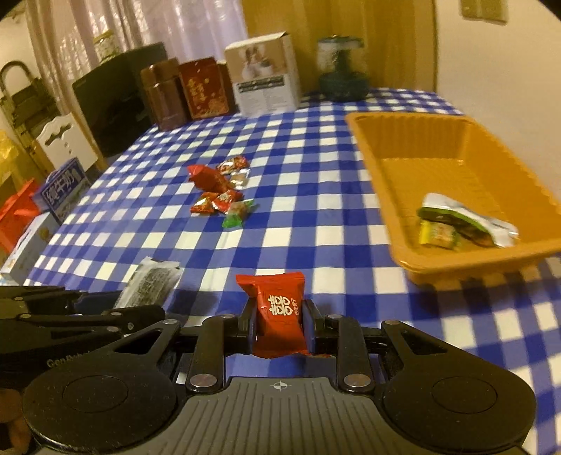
Between the point at (290,240) and the point at (288,369), the nearer to the camera turns out to be the point at (288,369).
The camera sees the point at (215,100) at a depth of 0.577 m.
The camera is separated from the point at (167,280) by 0.197 m.
The camera is separated from the point at (336,305) by 0.208 m.
